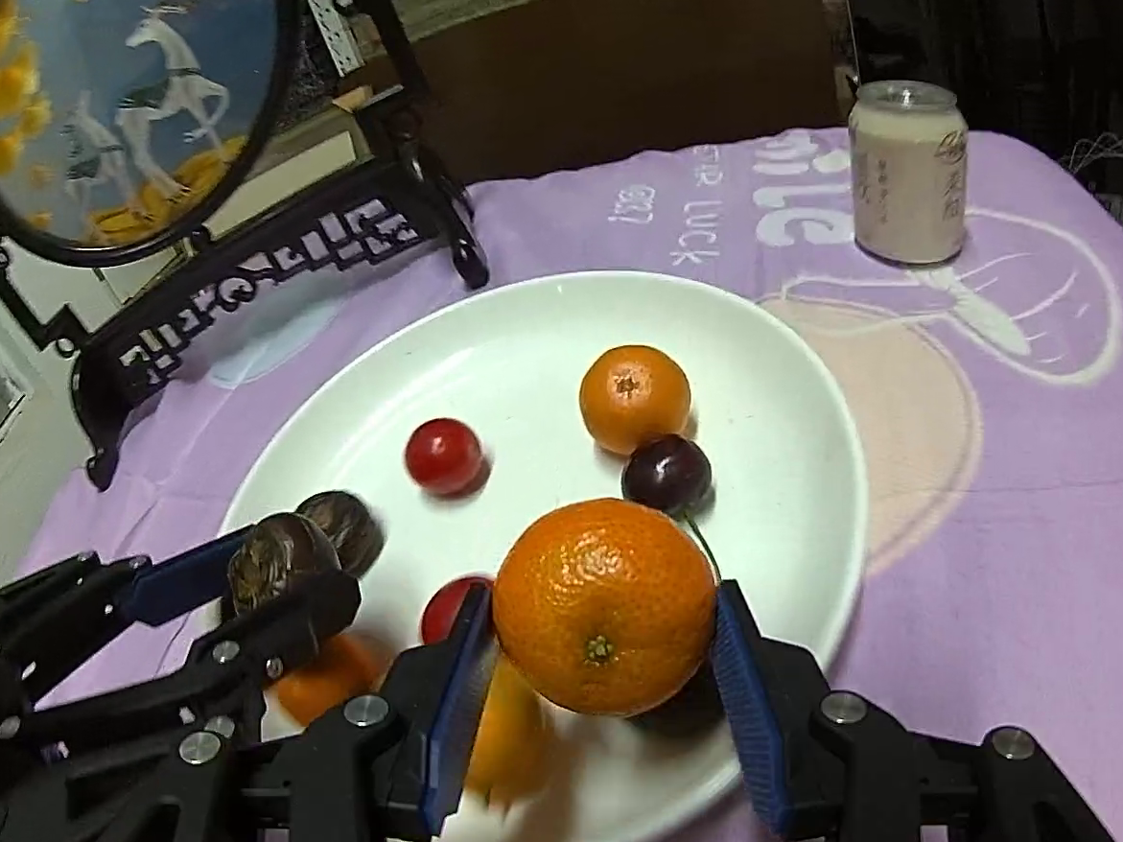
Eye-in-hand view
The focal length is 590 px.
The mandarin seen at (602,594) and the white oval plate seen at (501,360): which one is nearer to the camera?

The mandarin is in front.

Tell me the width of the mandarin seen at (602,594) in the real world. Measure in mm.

Around 42 millimetres across.

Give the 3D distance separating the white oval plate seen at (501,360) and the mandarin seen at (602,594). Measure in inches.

Around 7.9 inches, point to point.

